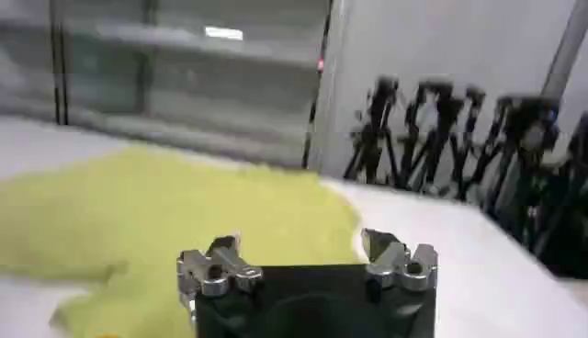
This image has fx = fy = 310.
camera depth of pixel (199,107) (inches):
49.3
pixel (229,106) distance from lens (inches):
49.3
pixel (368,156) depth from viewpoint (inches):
46.3
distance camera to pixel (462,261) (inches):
13.4
